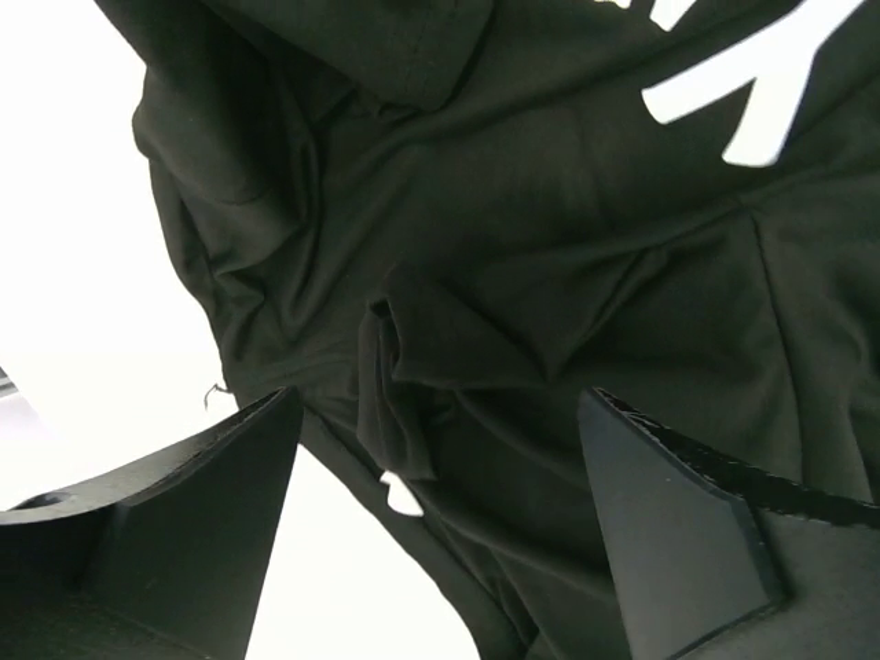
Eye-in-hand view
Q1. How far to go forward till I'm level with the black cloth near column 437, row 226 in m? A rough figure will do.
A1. 0.07

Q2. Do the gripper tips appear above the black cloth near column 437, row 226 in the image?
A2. no

